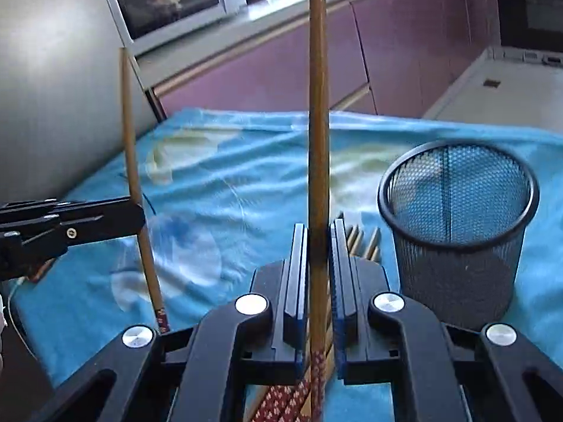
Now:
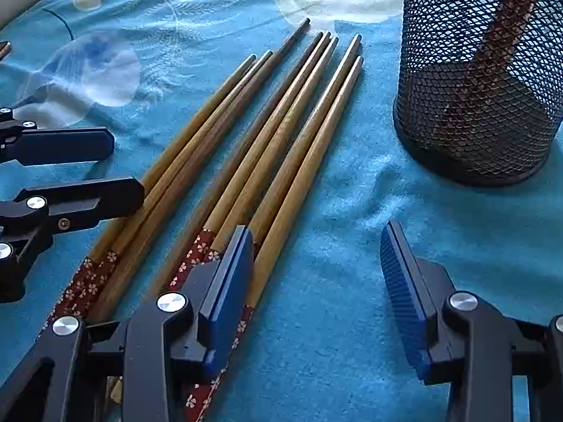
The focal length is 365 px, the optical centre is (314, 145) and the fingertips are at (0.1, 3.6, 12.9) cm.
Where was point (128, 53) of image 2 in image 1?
[207, 237]
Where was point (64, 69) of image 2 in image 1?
[155, 244]
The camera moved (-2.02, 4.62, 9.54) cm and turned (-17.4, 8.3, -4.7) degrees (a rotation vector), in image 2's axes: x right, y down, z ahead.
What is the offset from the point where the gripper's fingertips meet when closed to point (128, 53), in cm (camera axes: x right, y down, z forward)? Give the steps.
Match in image 1: (207, 237)
Lens distortion: too large to triangulate
Depth by eye ≈ 24.3 cm
Right of the camera ≈ -14.0 cm
Down from the camera ≈ -6.9 cm
Offset = (right, down, depth) - fingertips = (-14.0, -6.9, 24.3) - (0.1, 3.6, 12.9) = (-14.1, -10.5, 11.4) cm
Would closing now pinch that exact spot? no
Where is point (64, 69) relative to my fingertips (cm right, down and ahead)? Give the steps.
Match in image 1: (155, 244)
Lens distortion: too large to triangulate
Depth by eye ≈ 24.7 cm
Right of the camera ≈ -20.8 cm
Down from the camera ≈ -6.3 cm
Offset = (right, down, depth) - fingertips = (-20.8, -6.3, 24.7) - (0.1, 3.6, 12.9) = (-20.9, -9.9, 11.8) cm
Would closing now pinch that exact spot? no
